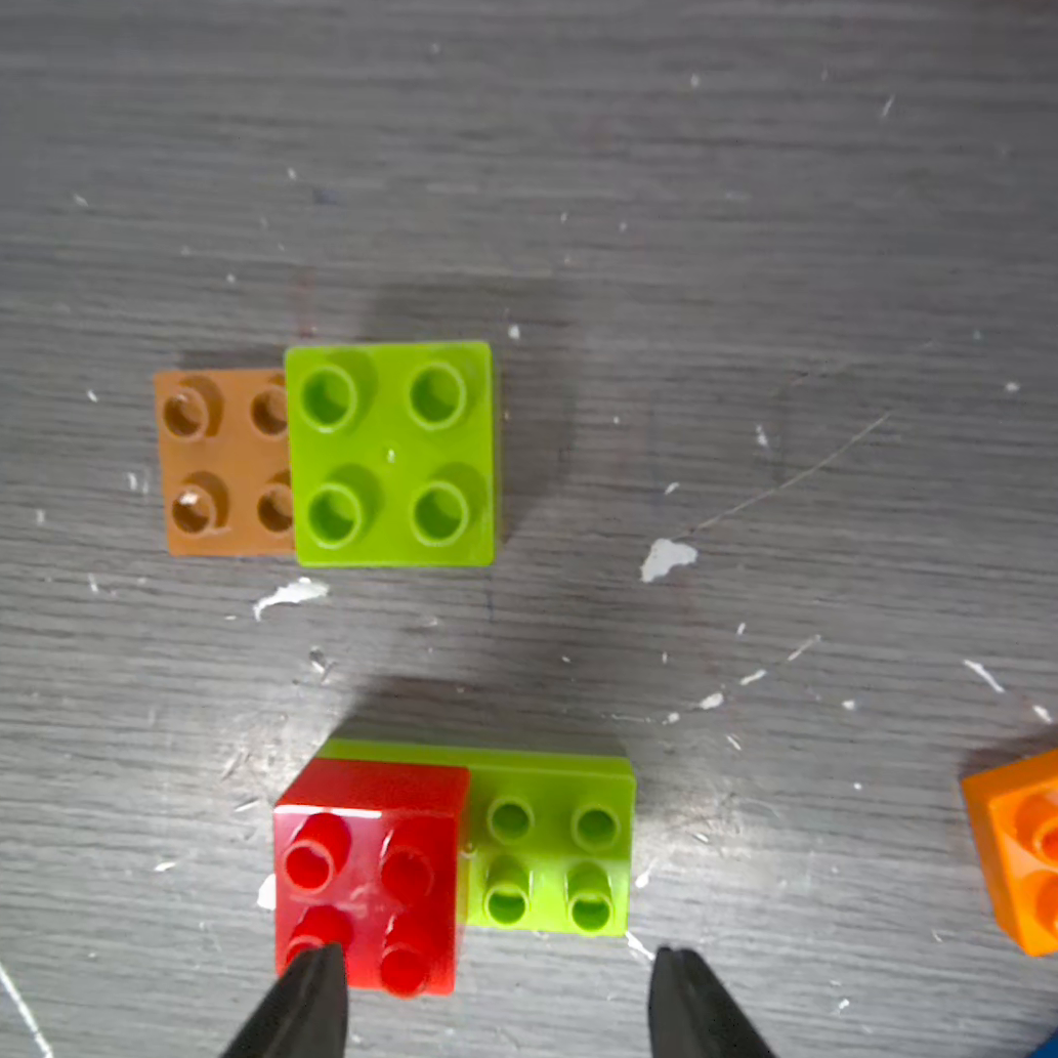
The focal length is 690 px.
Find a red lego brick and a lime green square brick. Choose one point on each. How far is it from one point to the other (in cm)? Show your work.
Red lego brick: at (365, 820), depth ≈ 11.5 cm
Lime green square brick: at (392, 411), depth ≈ 10.2 cm
Difference in the image plane ≈ 6.1 cm
Depth difference = 11.5 - 10.2 = 1.3 cm
Distance = √(difference in the image plane² + depth difference²) = √(6.1² + 1.3²) = 6.2 cm
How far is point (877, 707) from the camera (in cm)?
13.2
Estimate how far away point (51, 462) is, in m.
0.137
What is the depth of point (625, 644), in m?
0.134
